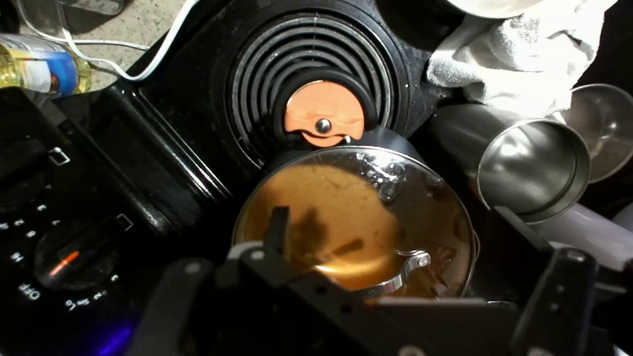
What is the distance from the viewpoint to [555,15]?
1.017ft

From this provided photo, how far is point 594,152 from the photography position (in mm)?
425

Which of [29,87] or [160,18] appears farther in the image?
[160,18]

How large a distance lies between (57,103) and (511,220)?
1.360 feet

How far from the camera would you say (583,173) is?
28.4 centimetres

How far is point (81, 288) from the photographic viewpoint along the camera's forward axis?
247mm

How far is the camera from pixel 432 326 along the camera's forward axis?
0.088m

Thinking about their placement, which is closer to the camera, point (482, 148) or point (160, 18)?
point (482, 148)

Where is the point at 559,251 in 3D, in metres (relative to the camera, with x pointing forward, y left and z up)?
(0.119, -0.079, -0.024)

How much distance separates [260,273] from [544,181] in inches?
11.43

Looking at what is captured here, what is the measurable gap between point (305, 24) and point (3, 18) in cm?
38.1

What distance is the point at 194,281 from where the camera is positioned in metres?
0.101

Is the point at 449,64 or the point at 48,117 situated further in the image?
the point at 449,64

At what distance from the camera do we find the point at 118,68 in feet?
1.449

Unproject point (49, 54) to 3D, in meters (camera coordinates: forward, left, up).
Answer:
(0.422, 0.313, 0.144)

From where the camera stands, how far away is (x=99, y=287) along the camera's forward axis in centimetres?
26.6

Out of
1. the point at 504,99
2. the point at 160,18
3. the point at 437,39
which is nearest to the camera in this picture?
the point at 504,99

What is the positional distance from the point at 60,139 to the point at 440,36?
0.390 meters

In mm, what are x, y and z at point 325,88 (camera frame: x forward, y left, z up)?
(272, -4, 68)

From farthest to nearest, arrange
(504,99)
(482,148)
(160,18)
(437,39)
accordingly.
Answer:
(160,18) → (437,39) → (504,99) → (482,148)

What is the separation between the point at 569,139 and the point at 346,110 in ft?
0.564

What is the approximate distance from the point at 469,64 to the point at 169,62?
34.0 centimetres

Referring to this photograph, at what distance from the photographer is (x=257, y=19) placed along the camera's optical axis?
416mm
